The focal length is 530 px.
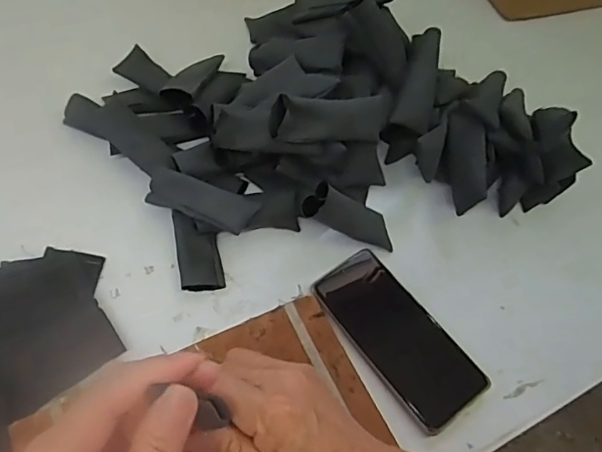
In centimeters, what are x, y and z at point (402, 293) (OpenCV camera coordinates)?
(9.3, 6.3, 50.6)

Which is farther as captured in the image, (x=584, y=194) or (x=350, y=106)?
(x=584, y=194)

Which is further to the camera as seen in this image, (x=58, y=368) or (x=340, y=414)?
(x=58, y=368)

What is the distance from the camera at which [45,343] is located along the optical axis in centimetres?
43.9

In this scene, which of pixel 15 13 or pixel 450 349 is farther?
pixel 15 13

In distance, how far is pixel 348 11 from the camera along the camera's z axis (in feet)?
1.70

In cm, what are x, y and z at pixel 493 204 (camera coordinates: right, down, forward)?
(20.0, -2.2, 57.9)

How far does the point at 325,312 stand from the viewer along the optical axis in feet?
1.59

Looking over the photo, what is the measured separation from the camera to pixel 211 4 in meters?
0.71

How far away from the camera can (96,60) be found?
0.61 meters

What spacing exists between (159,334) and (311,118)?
0.23 meters

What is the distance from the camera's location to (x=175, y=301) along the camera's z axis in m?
0.48

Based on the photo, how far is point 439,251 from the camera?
0.55 m

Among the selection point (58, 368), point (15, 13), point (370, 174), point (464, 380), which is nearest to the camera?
point (58, 368)

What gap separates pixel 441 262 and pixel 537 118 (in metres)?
0.19

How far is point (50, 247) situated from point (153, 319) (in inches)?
4.75

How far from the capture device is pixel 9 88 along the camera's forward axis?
0.58 m

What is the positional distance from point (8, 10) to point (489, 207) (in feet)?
2.10

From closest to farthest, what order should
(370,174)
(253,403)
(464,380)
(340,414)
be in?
(253,403) < (340,414) < (464,380) < (370,174)

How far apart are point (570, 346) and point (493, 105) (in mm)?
247

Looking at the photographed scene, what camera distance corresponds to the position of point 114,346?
0.45 meters

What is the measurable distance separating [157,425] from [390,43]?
0.47 meters

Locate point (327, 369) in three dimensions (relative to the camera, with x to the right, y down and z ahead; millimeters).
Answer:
(22, 123, 461)
